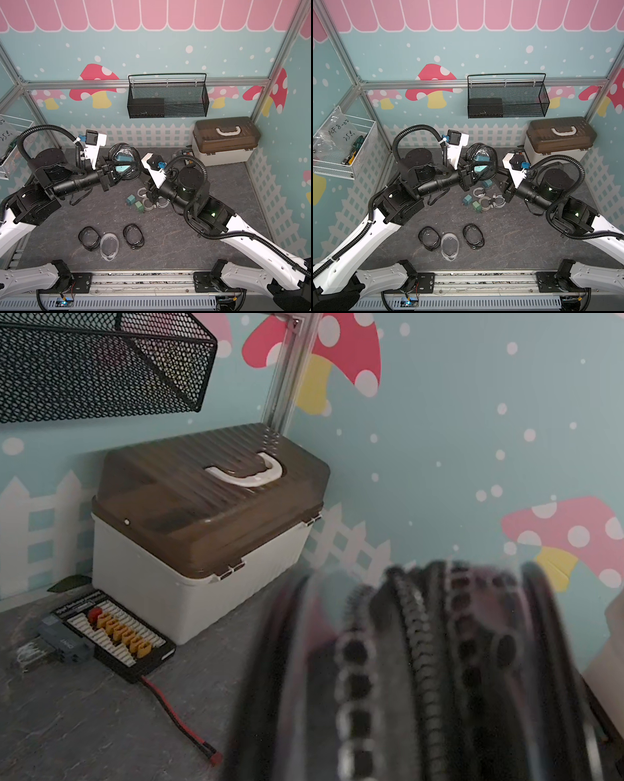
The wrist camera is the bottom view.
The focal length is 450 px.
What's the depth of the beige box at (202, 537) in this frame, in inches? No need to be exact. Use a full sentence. The beige box at (202, 537) sits 25 in from the camera.
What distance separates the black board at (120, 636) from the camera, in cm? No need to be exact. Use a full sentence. From where the picture was taken, the black board at (120, 636) is about 68 cm away.
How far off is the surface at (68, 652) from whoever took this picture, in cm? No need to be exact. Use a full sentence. The surface at (68, 652) sits 65 cm from the camera.
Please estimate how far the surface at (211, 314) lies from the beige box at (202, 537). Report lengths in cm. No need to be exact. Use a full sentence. Going straight from the surface at (211, 314) to the beige box at (202, 537) covers 31 cm.
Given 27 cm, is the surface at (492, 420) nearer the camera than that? No.
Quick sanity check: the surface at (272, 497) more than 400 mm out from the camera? Yes.
